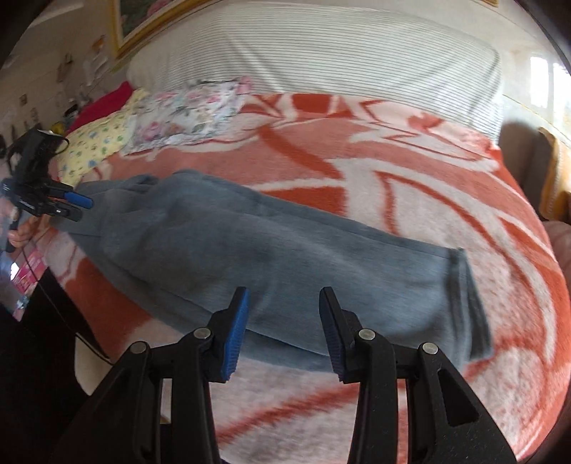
the striped white bolster at (321, 54) range from camera (inches) = 17.4
the spot at (141, 229) depth estimate (inches) = 9.5
viewer distance to the spot at (433, 311) (inches) = 5.6
the spot at (242, 281) depth from viewpoint (inches) = 7.0
